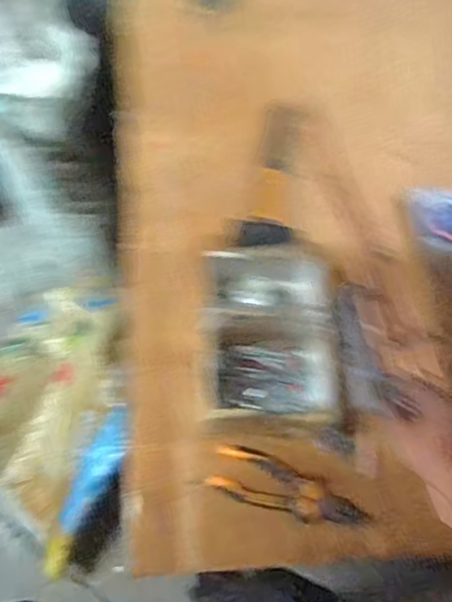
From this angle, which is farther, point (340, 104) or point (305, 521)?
point (340, 104)

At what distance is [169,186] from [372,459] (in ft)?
1.568

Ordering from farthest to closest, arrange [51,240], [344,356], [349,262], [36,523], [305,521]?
[51,240]
[36,523]
[349,262]
[344,356]
[305,521]

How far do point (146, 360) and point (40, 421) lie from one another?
0.832 meters

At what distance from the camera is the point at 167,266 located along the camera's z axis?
71.4 cm

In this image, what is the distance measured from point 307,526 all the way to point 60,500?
0.946m

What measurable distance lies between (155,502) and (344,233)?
455mm

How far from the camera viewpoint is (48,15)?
1081 millimetres

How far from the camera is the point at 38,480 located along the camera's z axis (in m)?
1.346

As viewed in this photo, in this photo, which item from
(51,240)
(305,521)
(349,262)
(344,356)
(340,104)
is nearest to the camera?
(305,521)

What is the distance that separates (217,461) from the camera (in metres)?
0.618

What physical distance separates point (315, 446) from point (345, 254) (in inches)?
11.03

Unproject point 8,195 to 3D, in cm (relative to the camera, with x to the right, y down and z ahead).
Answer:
(-60.4, -29.3, 140.1)

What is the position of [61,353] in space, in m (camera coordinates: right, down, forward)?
(-0.445, 0.143, 1.371)

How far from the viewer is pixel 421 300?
73.4 centimetres

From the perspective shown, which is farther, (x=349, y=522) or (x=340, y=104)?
(x=340, y=104)

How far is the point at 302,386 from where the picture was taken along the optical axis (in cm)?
63.7

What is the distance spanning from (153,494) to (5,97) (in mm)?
924

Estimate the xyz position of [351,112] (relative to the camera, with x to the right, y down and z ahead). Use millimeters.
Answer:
(230, -347, 953)

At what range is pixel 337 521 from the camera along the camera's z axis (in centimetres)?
59.1

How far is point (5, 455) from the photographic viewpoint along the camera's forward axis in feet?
4.394

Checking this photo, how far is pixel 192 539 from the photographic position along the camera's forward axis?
588 millimetres

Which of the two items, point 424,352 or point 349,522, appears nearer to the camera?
point 349,522
